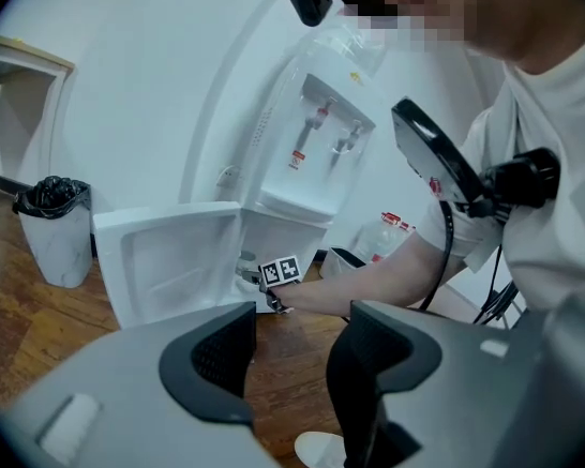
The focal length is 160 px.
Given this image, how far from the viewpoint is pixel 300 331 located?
0.57 meters

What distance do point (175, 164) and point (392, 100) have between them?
1.29 metres

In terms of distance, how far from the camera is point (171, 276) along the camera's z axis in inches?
12.18

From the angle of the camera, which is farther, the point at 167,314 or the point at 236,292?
the point at 236,292

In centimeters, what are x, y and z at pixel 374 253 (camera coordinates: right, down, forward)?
(54.2, 13.2, 99.2)

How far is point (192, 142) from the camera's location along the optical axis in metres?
0.41

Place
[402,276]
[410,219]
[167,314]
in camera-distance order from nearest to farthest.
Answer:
[402,276], [167,314], [410,219]

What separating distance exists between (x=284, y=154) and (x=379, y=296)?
0.38 metres

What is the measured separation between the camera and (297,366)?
0.43m

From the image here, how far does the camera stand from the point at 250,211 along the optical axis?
1.269ft

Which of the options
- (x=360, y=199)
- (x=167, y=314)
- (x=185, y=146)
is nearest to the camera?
(x=167, y=314)

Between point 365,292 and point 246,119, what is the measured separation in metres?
0.78

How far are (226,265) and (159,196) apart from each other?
12.50 inches

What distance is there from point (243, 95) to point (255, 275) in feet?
2.40

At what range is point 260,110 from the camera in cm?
60.9

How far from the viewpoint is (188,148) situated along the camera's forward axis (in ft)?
1.34

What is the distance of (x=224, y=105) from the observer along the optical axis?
55.2 cm

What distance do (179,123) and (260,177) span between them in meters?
0.33

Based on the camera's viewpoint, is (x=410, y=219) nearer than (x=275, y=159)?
No

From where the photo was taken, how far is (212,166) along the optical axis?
2.153 ft

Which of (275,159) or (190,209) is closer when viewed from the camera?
(190,209)

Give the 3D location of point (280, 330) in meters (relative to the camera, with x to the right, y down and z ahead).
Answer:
(-0.049, 0.353, 0.547)

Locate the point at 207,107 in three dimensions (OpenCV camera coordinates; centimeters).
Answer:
(-26.1, -37.3, 37.9)
